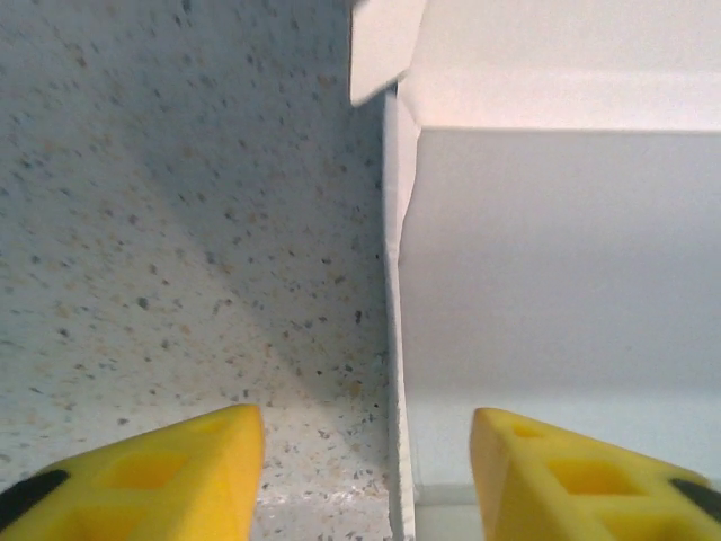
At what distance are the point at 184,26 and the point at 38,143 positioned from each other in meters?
0.064

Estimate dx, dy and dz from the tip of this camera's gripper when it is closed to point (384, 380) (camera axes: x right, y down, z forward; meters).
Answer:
(0.007, 0.004, 0.058)

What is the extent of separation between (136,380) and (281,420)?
5.0cm

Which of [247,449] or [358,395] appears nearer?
[247,449]

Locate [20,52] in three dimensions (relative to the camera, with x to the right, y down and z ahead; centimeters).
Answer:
(-11.6, -7.5, 14.9)

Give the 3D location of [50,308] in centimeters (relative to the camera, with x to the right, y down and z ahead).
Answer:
(-10.5, 1.3, 14.6)

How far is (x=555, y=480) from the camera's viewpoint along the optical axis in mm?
62

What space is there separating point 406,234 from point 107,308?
105 millimetres

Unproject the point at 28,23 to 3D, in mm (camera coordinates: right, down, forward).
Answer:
(-114, -85, 150)

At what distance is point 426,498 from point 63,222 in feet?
0.511

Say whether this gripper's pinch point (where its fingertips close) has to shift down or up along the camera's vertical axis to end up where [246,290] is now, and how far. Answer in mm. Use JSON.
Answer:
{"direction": "up", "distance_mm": 27}

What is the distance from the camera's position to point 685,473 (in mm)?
64

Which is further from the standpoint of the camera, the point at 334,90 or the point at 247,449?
the point at 334,90

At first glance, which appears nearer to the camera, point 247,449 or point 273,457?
point 247,449

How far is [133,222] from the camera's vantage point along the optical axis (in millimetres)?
149

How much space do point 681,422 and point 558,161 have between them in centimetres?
10.3

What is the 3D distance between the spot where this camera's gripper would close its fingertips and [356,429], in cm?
6.1

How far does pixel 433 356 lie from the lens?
152mm

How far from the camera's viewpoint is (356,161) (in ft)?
0.504

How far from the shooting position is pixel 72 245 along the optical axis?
0.148 metres

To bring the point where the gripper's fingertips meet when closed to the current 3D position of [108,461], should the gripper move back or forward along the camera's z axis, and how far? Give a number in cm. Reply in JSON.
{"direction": "back", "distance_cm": 2.6}

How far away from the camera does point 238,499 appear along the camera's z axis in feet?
0.259

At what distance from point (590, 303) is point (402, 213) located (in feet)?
0.246

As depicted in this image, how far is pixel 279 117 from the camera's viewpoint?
153mm

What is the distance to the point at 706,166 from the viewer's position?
0.160 m
